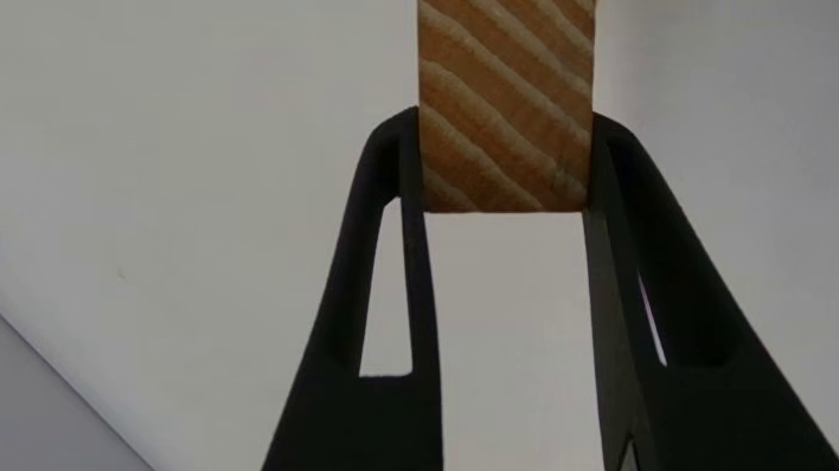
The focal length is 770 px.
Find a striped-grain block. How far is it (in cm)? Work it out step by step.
Position in the image: (505, 20)
Edges: (420, 90), (591, 90)
Span in the image = 591 − 420 = 171 px
True span ≈ 2.4 cm
Depth = focal length × true span / span in the image = 770 × 2.4 / 171 = 10.8 cm
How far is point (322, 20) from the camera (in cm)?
22.1
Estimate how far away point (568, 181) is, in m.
0.111
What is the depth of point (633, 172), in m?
0.109
